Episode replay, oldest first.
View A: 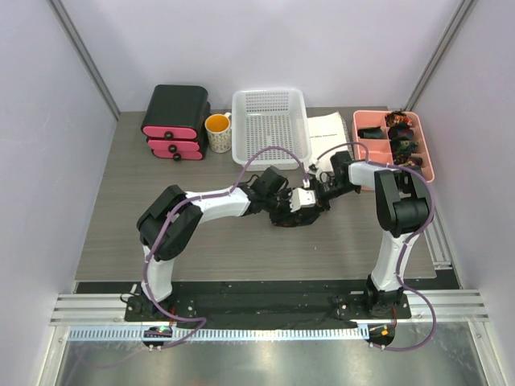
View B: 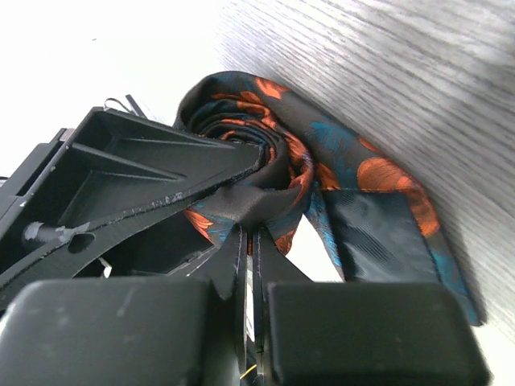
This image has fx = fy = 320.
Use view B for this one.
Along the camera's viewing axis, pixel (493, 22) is 62 mm out.
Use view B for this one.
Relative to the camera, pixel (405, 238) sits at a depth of 111 mm.
